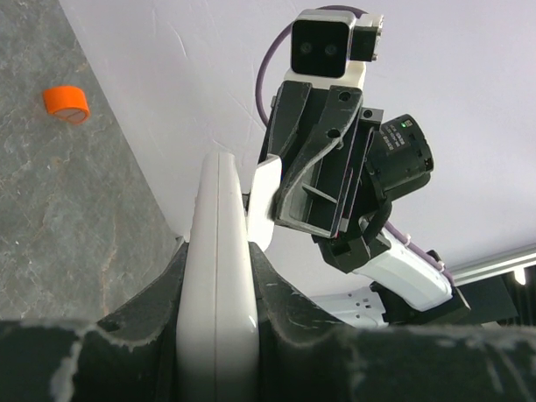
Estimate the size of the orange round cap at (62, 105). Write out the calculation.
Real size ~ 5.5 cm
Endpoints: (45, 105), (88, 105)
Apparent size = 88 - 45 = 43 px
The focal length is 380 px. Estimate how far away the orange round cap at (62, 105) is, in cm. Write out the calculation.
Distance from the camera = focal length * real size / apparent size = 380 * 5.5 / 43 = 48.6 cm
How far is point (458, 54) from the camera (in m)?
0.676
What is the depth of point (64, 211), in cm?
46.1
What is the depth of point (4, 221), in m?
0.365
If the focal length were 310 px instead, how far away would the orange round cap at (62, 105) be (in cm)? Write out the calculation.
Distance from the camera = focal length * real size / apparent size = 310 * 5.5 / 43 = 39.7 cm
